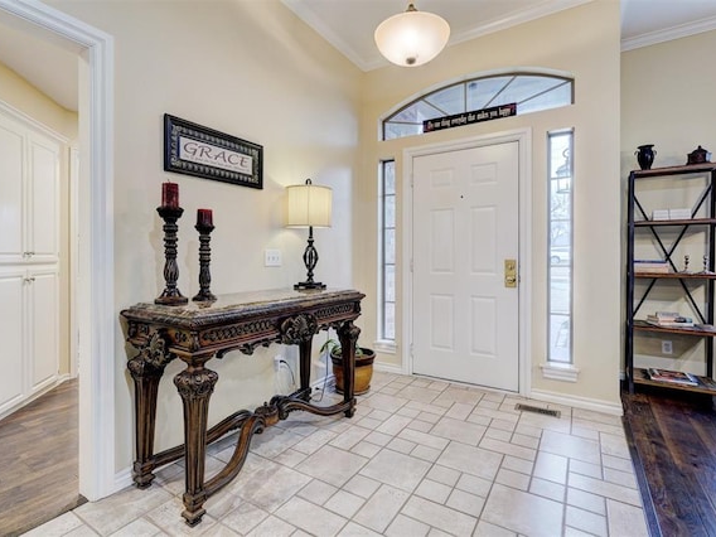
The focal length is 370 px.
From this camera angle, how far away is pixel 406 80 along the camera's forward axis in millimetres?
3448

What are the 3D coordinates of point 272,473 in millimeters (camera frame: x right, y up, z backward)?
(-438, -1048, -1876)

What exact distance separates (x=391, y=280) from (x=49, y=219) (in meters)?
2.97

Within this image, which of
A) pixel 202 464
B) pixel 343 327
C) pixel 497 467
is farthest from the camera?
pixel 343 327

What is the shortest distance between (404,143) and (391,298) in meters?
1.47

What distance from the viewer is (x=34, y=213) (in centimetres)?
277

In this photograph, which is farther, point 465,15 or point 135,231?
point 465,15

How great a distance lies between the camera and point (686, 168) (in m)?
2.83

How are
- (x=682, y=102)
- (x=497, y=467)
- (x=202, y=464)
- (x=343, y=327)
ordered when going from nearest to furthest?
(x=202, y=464) < (x=497, y=467) < (x=343, y=327) < (x=682, y=102)

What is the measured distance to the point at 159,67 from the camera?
1879 mm

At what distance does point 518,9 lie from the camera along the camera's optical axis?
286 centimetres

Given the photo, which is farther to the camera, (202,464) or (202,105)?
(202,105)

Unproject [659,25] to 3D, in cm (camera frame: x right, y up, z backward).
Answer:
(244, 197, -305)

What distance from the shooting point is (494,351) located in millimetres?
3064

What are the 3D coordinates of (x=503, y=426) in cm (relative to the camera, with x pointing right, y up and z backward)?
(95, -103, -243)

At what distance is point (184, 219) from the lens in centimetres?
200

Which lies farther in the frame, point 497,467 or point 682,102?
point 682,102

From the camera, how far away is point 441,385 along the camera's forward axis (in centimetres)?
320

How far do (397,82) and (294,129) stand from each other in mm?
1304

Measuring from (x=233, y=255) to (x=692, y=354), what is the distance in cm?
371

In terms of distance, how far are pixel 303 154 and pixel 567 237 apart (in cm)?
213

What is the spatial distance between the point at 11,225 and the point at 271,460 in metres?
2.43

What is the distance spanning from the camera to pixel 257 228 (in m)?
2.47
